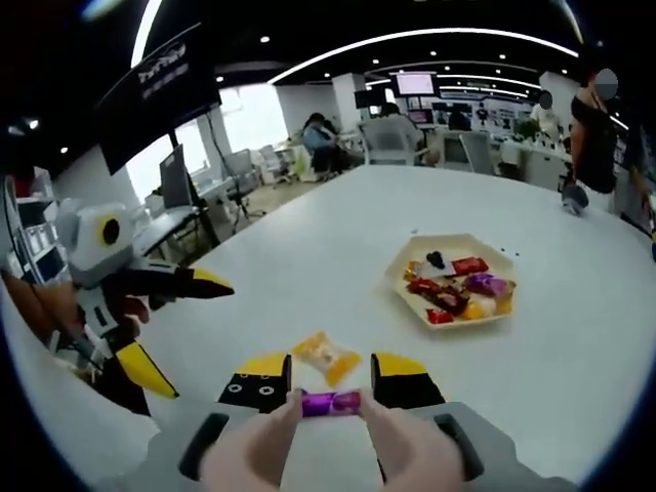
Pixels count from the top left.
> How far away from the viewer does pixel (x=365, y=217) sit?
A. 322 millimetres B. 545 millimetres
B
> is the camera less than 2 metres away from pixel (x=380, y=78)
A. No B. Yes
A
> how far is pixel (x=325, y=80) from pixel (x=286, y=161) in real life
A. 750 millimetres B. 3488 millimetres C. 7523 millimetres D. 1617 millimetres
B
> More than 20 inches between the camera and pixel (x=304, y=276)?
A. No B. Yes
A
